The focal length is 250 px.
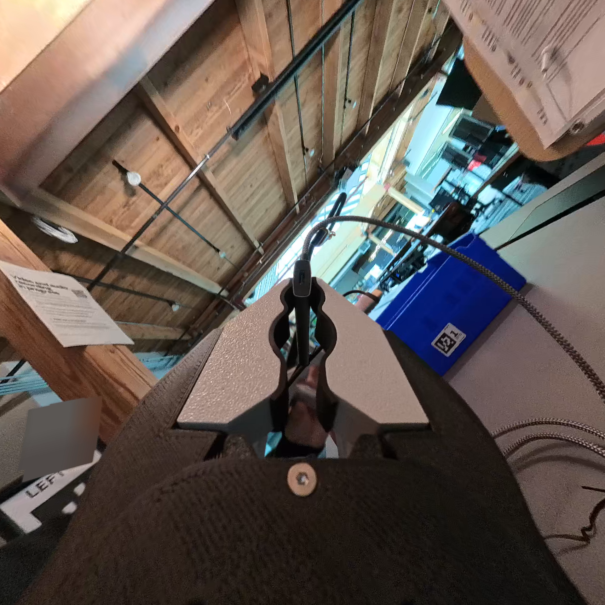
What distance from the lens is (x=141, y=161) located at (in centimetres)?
260.1

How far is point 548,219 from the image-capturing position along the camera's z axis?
44.7 centimetres

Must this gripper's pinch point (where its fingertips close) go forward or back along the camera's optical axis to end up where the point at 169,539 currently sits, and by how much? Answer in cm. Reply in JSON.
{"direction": "back", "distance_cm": 11.1}

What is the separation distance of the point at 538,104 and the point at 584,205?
19.8 cm

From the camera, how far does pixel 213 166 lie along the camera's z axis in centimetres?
335.9

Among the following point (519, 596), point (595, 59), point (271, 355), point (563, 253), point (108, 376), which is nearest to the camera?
point (519, 596)

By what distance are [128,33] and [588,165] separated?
7.077ft

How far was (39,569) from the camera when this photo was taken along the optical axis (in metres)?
0.306

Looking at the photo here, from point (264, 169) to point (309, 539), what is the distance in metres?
4.791

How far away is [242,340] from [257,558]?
0.057 metres

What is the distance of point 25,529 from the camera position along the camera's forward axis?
19.06 inches

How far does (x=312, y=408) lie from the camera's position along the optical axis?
0.312m

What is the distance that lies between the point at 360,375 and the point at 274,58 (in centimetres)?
415.8

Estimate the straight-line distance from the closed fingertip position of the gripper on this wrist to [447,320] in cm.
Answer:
29.9

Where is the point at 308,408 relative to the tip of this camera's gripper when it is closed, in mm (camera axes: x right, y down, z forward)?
(7, 146, 163)

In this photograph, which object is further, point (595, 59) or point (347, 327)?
point (595, 59)

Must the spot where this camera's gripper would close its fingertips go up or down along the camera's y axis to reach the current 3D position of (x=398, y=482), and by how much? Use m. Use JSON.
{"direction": "down", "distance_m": 0.049}

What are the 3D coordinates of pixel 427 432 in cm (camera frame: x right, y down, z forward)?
(3.0, 3.2, 6.2)

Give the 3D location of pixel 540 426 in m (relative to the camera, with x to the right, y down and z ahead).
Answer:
(0.178, 0.093, 0.190)

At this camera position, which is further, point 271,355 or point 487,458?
point 271,355

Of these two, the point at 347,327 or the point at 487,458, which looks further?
the point at 347,327

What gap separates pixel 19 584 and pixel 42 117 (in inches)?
77.88

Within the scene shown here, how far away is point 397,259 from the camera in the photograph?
14.679 feet

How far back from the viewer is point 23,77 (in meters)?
1.281

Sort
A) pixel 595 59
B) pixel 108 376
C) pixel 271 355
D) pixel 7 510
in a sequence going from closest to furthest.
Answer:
pixel 271 355 < pixel 595 59 < pixel 7 510 < pixel 108 376

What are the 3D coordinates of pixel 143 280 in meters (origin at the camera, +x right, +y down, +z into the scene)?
(-2.312, -0.318, 3.685)

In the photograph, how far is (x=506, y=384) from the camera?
25.0 cm
